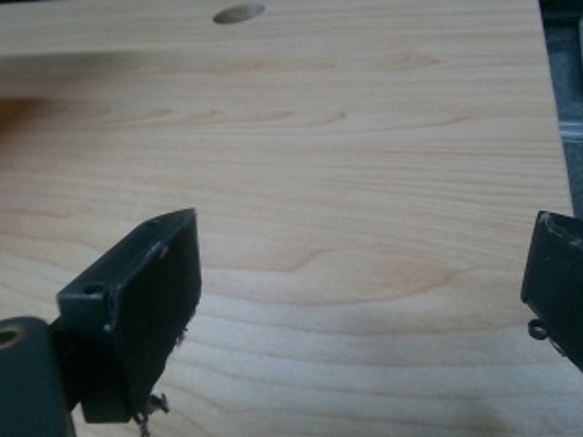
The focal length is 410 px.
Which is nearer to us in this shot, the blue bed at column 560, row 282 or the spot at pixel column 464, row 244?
Not in frame
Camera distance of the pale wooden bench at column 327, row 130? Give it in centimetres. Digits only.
22.4
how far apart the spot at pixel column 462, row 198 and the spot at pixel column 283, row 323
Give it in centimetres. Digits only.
9.1
